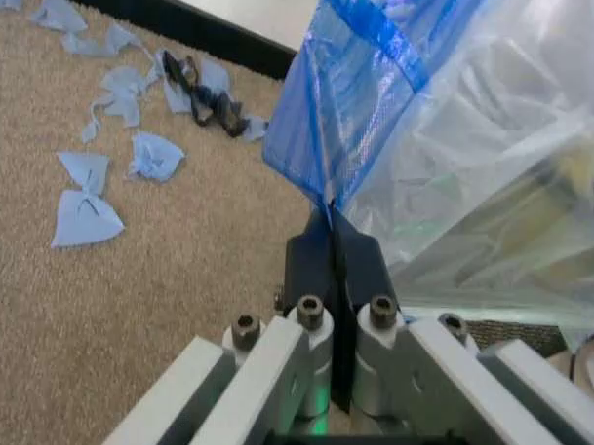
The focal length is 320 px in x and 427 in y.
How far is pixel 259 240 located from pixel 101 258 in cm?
17.4

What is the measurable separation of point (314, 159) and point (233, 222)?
0.961 ft

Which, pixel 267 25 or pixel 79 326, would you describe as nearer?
pixel 79 326

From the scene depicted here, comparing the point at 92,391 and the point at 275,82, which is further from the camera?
the point at 275,82

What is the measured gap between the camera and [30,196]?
31.2cm

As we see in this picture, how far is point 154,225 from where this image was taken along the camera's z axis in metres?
0.354

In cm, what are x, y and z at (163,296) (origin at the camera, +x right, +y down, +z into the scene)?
(-13.7, 5.7, 32.3)

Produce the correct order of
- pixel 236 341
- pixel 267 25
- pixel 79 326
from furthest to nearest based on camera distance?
pixel 267 25
pixel 79 326
pixel 236 341

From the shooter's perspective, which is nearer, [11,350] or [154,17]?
[11,350]

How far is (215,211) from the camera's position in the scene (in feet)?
1.301

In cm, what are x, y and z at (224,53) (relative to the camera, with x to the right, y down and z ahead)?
(-12.1, -21.4, 53.3)

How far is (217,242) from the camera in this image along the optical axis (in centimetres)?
37.9

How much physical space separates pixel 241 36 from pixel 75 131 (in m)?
0.274

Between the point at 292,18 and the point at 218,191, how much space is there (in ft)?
0.873

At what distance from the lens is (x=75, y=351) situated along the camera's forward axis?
0.271 m

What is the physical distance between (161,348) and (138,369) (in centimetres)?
2.4

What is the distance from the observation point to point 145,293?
0.317 m

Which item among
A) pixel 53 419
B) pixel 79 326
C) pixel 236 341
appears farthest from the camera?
pixel 79 326

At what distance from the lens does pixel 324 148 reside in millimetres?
122

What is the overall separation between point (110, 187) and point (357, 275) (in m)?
0.342

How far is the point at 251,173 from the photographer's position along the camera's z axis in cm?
45.3

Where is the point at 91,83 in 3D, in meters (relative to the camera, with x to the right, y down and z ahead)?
(-0.263, -0.134, 0.404)

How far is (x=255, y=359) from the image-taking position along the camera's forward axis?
70mm
